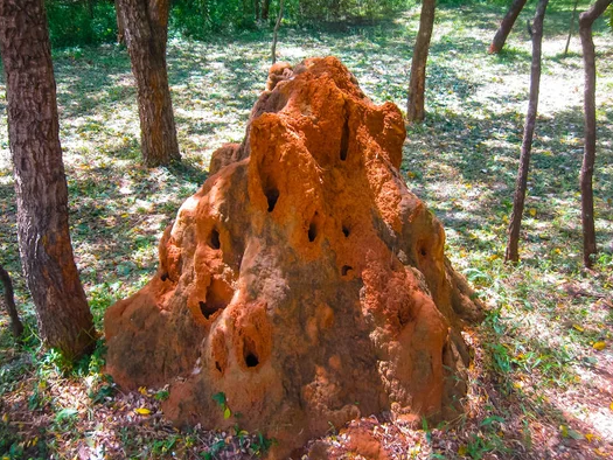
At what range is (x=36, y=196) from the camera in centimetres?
304

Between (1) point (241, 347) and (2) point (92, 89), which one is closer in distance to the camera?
(1) point (241, 347)

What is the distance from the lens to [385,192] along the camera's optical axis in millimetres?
3186

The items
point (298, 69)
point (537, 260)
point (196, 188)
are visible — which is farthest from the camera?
point (196, 188)

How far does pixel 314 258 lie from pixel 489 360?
147 cm

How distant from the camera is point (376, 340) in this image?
294 centimetres

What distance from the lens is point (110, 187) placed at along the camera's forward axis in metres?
6.46

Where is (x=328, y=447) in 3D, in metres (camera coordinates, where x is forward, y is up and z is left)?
(2.72, -1.21, -0.12)

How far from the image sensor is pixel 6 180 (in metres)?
6.59

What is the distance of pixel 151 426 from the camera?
2965 mm

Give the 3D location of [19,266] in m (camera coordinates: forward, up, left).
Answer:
(4.78, -0.36, 2.84)

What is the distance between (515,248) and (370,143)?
7.53ft

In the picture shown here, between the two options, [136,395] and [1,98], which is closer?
[136,395]

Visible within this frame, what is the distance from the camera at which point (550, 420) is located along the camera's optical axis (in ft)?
10.1

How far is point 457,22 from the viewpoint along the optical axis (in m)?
16.7

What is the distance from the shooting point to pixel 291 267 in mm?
2883

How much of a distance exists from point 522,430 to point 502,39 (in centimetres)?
1213

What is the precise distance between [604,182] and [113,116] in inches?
317

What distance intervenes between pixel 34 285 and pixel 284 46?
12.8 metres

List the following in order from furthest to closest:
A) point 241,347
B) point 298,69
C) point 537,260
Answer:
point 537,260
point 298,69
point 241,347

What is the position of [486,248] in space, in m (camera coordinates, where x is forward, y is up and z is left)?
(5.13, -0.19, -1.86)

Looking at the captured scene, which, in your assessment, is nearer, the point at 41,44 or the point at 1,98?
the point at 41,44

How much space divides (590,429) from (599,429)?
62 millimetres
